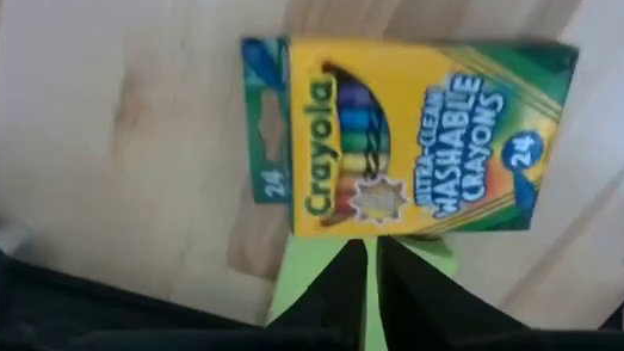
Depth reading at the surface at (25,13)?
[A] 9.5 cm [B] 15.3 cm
B
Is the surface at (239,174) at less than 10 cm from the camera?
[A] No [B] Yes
A
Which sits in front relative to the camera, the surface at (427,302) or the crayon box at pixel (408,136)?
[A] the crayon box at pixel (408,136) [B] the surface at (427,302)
B
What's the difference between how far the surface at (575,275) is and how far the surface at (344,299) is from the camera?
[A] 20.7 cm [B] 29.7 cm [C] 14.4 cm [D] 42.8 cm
C
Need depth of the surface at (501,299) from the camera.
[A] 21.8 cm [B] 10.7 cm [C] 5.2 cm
A
